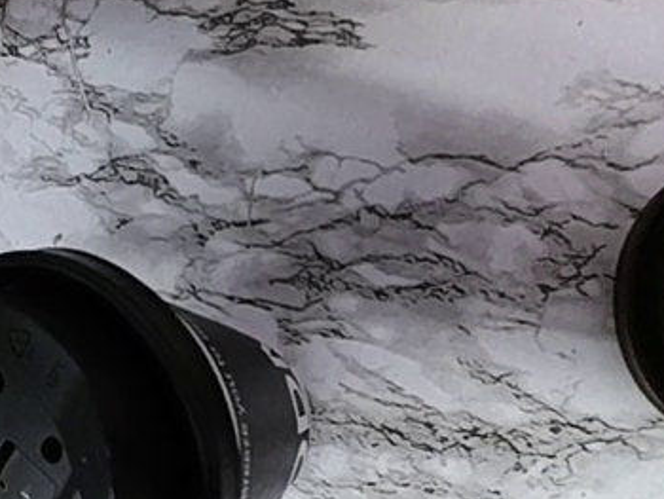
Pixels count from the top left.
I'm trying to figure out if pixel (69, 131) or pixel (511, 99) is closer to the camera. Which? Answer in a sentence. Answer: Of pixel (69, 131) and pixel (511, 99), the shallower in depth is pixel (511, 99).
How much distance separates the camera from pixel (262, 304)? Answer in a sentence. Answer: The camera sees pixel (262, 304) at a depth of 8.9 inches.
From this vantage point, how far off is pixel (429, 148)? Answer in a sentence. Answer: Measured from the camera, pixel (429, 148) is 8.7 inches away.
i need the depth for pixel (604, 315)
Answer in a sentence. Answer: Pixel (604, 315) appears at a camera distance of 7.8 inches.
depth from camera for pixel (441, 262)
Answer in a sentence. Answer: Relative to the camera, pixel (441, 262) sits at a depth of 8.4 inches.
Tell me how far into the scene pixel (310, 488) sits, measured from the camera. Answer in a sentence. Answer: From the viewpoint of this photo, pixel (310, 488) is 8.3 inches away.
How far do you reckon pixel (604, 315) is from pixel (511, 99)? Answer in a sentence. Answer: The vector from pixel (604, 315) to pixel (511, 99) has a length of 3.1 inches.
